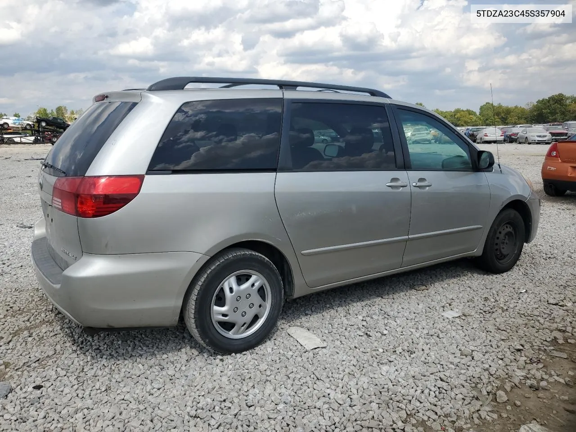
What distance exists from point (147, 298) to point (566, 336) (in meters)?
3.14

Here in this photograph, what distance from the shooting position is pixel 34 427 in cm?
272

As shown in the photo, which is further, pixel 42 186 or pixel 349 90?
pixel 349 90

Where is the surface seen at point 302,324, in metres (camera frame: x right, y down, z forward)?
(0.11, 0.88, 4.09)

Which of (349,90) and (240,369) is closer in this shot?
(240,369)

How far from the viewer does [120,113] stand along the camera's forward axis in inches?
130

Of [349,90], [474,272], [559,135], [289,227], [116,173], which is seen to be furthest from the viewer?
[559,135]

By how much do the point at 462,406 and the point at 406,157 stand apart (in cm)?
218

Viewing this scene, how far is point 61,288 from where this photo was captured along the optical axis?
3.15 m

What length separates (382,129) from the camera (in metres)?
4.32

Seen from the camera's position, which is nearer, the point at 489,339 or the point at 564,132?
the point at 489,339

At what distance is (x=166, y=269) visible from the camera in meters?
3.16

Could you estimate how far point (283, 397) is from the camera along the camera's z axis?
303 cm

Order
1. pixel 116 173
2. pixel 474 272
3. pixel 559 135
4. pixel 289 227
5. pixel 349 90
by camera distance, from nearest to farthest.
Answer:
pixel 116 173, pixel 289 227, pixel 349 90, pixel 474 272, pixel 559 135

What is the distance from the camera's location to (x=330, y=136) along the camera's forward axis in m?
3.99

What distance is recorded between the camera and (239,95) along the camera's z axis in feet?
11.9

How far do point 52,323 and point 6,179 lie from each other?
12340 mm

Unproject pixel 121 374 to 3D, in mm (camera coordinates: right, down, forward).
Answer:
(-1082, 1029, 3277)

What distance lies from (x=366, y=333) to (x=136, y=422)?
184cm

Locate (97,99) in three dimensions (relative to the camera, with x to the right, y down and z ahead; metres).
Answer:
(-1.46, -0.89, 3.87)

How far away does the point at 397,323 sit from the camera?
409 cm

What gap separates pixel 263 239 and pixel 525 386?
193 centimetres

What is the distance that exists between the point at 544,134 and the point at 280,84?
41.2m
